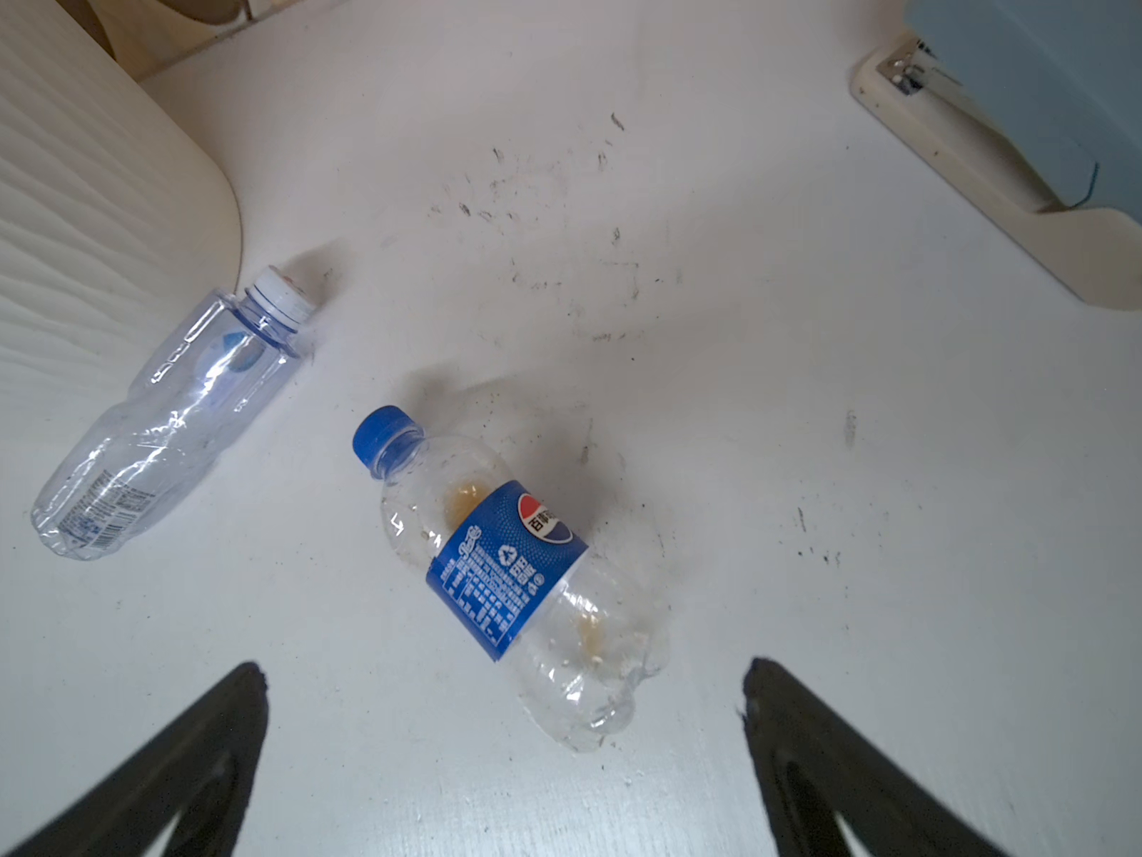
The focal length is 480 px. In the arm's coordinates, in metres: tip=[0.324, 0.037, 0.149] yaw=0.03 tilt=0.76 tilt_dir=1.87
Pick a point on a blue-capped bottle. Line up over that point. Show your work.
Blue-capped bottle: at (544, 602)
Spot straight below the gripper: (559, 634)
Gap right in the picture ≈ -0.005 m
Gap up in the picture ≈ 0.010 m
Picture right, in the arm's axes = (cos(yaw), sin(yaw)) = (cos(0.03), sin(0.03)) = (1.000, 0.030)
Picture up, in the arm's axes = (-sin(yaw), cos(yaw)) = (-0.030, 1.000)
Move = gap right × picture right + gap up × picture up = -0.005 × (1.000, 0.030) + 0.010 × (-0.030, 1.000) = (-0.005, 0.010) m
Target = tip + move = (0.324, 0.037) + (-0.005, 0.010) = (0.319, 0.047) m
Distance to move = √((-0.005)² + 0.010²) = 0.011 m
Lined up already (within 0.02 m)? 0.011 < 0.02, so yes
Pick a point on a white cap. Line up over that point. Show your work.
White cap: at (273, 290)
Spot straight below the gripper: (559, 634)
Gap right in the picture ≈ -0.150 m
Gap up in the picture ≈ 0.153 m
Picture right, in the arm's axes = (cos(yaw), sin(yaw)) = (cos(0.03), sin(0.03)) = (1.000, 0.030)
Picture up, in the arm's axes = (-sin(yaw), cos(yaw)) = (-0.030, 1.000)
Move = gap right × picture right + gap up × picture up = -0.150 × (1.000, 0.030) + 0.153 × (-0.030, 1.000) = (-0.155, 0.148) m
Target = tip + move = (0.324, 0.037) + (-0.155, 0.148) = (0.169, 0.185) m
Distance to move = √((-0.155)² + 0.148²) = 0.214 m
Lined up already (within 0.02 m)? 0.214 ≥ 0.02, so no
